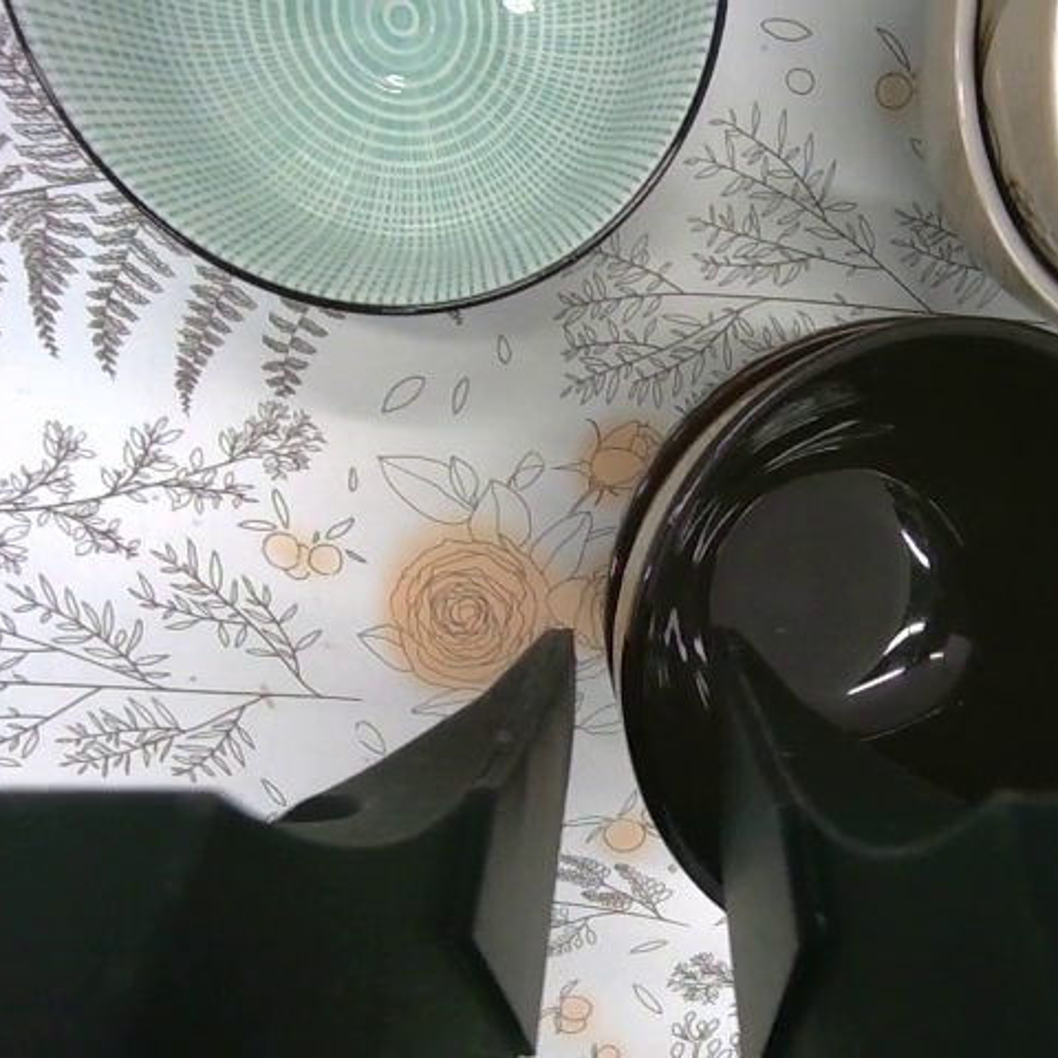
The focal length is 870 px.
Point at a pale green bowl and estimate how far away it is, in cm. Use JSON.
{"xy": [366, 155], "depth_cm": 17.7}
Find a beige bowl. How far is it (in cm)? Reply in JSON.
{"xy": [959, 164], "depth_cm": 15.2}
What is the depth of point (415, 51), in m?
0.18
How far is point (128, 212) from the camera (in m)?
0.19
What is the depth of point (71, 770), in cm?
22.1
